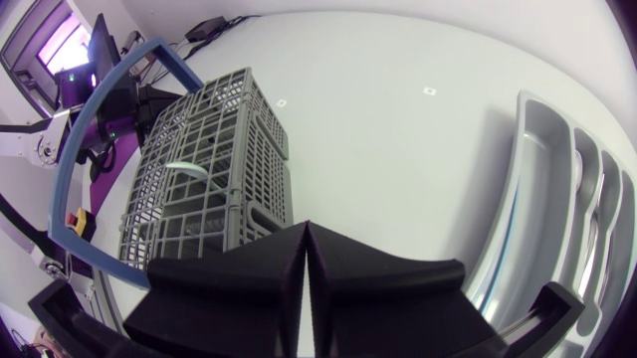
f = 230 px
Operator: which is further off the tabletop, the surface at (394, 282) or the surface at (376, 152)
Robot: The surface at (394, 282).
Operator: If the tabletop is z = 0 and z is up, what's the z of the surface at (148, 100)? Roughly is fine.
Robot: 140 mm.
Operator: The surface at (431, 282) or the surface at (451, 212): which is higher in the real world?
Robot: The surface at (431, 282).
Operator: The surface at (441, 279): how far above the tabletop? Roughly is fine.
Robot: 175 mm.
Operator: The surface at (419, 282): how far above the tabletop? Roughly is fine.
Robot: 176 mm.
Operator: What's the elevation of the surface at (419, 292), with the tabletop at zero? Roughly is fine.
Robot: 174 mm.
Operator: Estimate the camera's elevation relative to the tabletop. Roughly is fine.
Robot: 225 mm.
